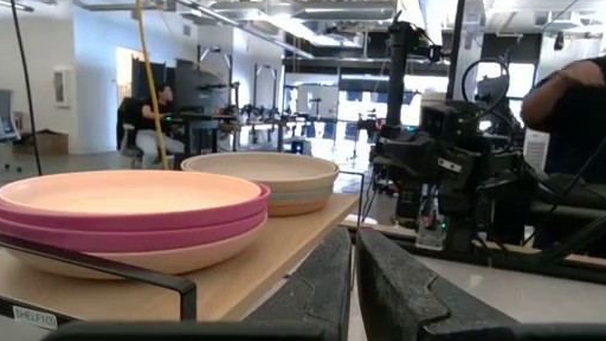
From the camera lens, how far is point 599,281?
25.00 inches

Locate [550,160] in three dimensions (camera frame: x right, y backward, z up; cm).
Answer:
(87.4, -131.0, 3.6)

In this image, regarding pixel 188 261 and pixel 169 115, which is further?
pixel 169 115

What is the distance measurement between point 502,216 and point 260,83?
4.12m

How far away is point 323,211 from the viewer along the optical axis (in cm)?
46.0

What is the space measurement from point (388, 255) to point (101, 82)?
19.646 ft

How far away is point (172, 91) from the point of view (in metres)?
4.03

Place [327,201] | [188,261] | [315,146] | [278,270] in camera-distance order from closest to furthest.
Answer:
[188,261] < [278,270] < [327,201] < [315,146]

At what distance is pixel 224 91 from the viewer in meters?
4.41

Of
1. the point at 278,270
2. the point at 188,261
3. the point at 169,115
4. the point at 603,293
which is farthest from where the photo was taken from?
the point at 169,115

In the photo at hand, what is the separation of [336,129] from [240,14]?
183.7 centimetres

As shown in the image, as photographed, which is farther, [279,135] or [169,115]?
[279,135]

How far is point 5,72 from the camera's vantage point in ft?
16.14

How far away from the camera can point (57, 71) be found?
5.08 m

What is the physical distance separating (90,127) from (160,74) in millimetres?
1731

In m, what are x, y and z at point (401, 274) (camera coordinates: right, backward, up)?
(0.019, -0.074, -0.020)

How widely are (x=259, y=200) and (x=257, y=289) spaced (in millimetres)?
63

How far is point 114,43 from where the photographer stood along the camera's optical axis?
5.29 meters

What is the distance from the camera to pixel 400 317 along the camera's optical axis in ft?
0.22

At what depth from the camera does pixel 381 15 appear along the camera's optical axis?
462.1cm

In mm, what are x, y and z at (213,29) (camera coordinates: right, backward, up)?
(-1099, -4819, 1743)

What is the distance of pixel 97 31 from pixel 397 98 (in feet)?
17.47

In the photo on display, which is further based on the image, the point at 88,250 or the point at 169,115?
the point at 169,115
